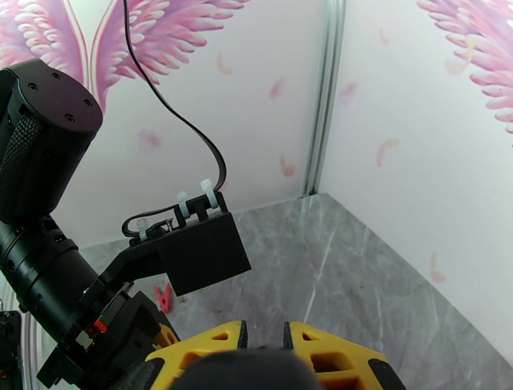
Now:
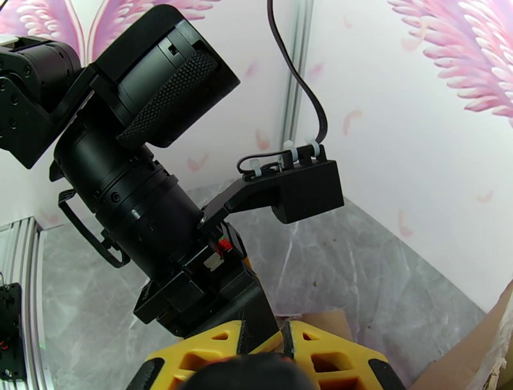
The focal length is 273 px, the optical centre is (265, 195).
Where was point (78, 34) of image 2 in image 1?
[80, 45]
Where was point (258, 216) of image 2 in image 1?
[279, 256]
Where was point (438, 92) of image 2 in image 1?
[485, 125]
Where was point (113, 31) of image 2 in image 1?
[119, 43]
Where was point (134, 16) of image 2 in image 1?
[144, 26]
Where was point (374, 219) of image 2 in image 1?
[405, 260]
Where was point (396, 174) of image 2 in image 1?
[433, 215]
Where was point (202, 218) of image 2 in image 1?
moved
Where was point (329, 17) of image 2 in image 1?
[364, 31]
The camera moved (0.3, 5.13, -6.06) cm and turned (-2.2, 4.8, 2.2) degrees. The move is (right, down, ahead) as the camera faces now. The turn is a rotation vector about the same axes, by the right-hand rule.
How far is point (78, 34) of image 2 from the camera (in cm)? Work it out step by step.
In image 1: (80, 45)
Lens distortion: too large to triangulate
Depth by eye ≈ 35.1 cm
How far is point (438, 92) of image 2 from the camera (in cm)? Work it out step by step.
In image 1: (485, 125)
Lens distortion: too large to triangulate
Depth by eye ≈ 38.7 cm
